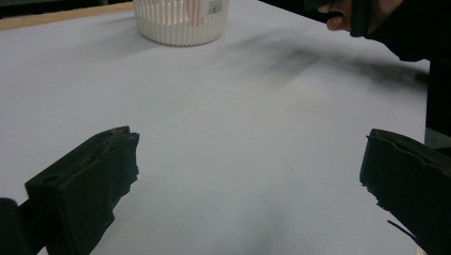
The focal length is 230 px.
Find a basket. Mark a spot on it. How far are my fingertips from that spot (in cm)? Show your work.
Where the fingertips would meet: pixel (245, 143), depth ≈ 11.4 cm
Basket: pixel (181, 20), depth ≈ 31.8 cm
Forward = object depth − fingertip depth = 31.8 − 11.4 = 20.4 cm
Right of the fingertips ≈ -7.1 cm
Down from the fingertips ≈ -15.6 cm
Distance = √(forward² + right² + down²) = √(20.4² + (-7.1)² + (-15.6)²) = 26.6 cm
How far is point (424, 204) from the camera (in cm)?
6.6
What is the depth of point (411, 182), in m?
0.069
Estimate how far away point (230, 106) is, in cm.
25.7
